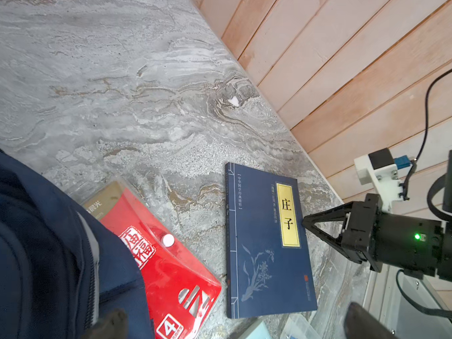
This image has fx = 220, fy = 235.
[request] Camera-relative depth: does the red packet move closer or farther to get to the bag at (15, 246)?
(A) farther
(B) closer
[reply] (B) closer
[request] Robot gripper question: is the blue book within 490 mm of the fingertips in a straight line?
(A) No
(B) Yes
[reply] (B) Yes
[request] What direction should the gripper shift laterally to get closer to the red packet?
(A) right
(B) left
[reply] (B) left
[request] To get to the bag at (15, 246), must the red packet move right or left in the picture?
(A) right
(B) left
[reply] (B) left
